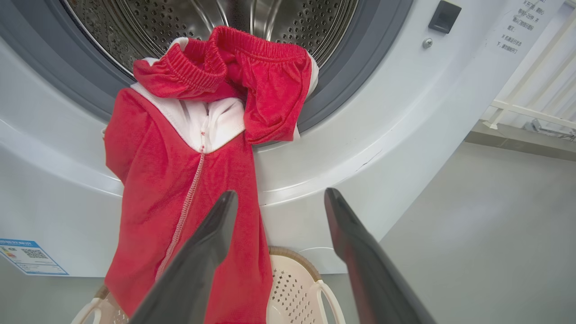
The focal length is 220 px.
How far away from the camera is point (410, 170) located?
0.284 m

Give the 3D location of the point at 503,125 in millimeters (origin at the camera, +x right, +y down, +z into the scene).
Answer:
(1300, -288, 1283)

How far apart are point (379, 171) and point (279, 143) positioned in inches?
5.17

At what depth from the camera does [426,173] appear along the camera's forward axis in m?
0.292

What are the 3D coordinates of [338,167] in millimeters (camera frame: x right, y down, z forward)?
(60, -6, 265)

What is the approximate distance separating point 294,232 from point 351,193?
10.7 cm

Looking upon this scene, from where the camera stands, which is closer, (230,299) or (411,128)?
(411,128)

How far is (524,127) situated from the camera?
50.41 inches

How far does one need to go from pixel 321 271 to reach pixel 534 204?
0.903 meters

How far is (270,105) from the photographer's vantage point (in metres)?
0.201

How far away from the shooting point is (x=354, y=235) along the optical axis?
7.4 cm

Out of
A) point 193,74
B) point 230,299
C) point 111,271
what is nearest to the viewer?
point 193,74

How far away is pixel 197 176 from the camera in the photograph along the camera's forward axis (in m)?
0.203

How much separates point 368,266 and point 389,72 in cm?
20.6

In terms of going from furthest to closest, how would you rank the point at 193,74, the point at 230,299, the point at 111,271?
the point at 230,299 → the point at 111,271 → the point at 193,74

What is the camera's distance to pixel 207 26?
0.786ft

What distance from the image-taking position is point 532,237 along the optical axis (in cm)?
64.1

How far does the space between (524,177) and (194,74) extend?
1.328 m

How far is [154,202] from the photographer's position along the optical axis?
202mm

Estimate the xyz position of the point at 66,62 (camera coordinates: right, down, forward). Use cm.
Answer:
(-21.3, -10.6, 19.7)

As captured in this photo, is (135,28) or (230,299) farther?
(230,299)

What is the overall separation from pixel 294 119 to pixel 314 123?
0.043m

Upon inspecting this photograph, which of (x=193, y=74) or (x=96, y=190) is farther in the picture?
(x=96, y=190)
